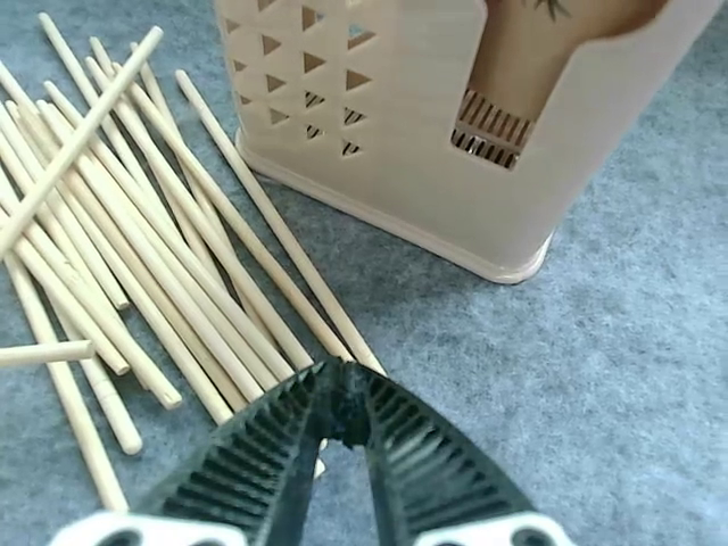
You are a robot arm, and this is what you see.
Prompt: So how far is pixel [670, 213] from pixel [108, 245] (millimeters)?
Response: 243mm

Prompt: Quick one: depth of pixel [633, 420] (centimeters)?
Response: 18.6cm

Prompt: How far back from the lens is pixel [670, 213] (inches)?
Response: 9.5in

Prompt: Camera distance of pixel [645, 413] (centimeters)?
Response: 18.8cm

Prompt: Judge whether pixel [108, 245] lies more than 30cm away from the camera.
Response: Nope

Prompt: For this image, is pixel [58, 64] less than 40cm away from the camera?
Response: Yep

